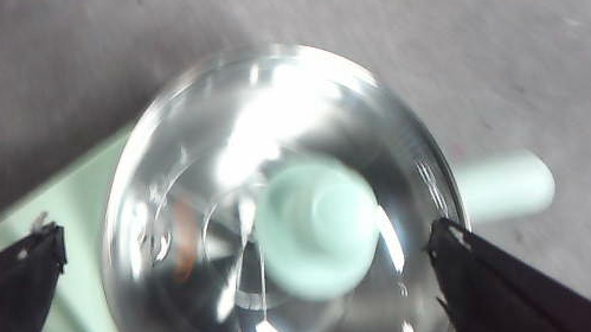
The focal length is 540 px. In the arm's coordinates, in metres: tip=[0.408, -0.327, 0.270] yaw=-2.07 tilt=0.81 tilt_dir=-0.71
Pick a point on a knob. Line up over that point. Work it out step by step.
Knob: pixel (316, 225)
Going straight down, the gripper lands at: (197, 288)
Error right in the picture ≈ 0.033 m
Error up in the picture ≈ 0.015 m
Picture right, in the arm's axes = (cos(yaw), sin(yaw)) = (cos(-2.07), sin(-2.07)) = (-0.479, -0.878)
Picture up, in the arm's axes = (-sin(yaw), cos(yaw)) = (0.878, -0.479)
Move = error right * picture right + error up * picture up = 0.033 * (-0.479, -0.878) + 0.015 * (0.878, -0.479) = (-0.003, -0.036) m
New position = tip + move = (0.408, -0.327) + (-0.003, -0.036) = (0.405, -0.363) m
Distance to move = sqrt((-0.003)^2 + (-0.036)^2) = 0.036 m
Lined up to begin with (within 0.02 m)? 0.036 >= 0.02, so no
